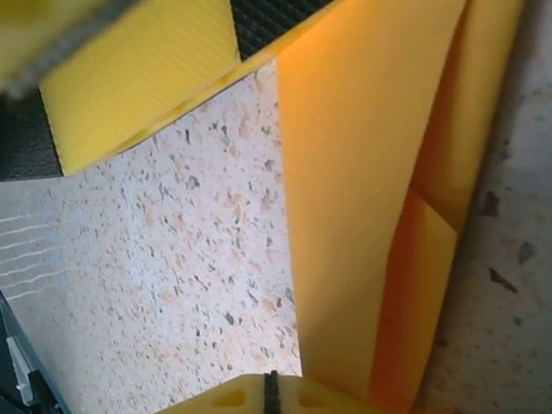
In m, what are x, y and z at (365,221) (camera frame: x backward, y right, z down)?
(-0.075, 0.014, 0.002)

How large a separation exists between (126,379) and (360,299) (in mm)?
179

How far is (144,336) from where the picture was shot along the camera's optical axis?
0.187 m

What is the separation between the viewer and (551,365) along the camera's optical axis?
0.202ft

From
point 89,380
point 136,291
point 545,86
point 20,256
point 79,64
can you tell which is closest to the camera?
point 545,86

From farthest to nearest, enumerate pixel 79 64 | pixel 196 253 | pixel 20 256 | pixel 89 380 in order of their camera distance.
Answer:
pixel 20 256, pixel 89 380, pixel 196 253, pixel 79 64

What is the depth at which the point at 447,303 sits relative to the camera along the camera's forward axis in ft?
0.237

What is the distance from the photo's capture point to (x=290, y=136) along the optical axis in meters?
0.083

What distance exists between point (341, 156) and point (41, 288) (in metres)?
0.342

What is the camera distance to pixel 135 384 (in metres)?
0.212

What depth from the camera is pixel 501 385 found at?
68mm

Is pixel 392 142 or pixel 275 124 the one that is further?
pixel 275 124

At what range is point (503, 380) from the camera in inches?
2.65

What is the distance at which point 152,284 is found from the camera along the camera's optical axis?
0.167 m

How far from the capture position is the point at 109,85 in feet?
0.251

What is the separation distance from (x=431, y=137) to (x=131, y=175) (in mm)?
118

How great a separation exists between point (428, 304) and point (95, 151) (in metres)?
0.059

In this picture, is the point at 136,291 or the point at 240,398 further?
the point at 136,291

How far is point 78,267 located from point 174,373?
10.5cm

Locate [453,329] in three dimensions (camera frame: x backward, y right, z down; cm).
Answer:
(-7.2, 2.6, 1.8)

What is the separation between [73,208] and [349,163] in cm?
19.0

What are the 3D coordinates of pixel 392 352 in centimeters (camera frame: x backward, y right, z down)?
(-7.8, 1.9, 2.3)

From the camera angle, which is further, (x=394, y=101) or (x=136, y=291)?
(x=136, y=291)
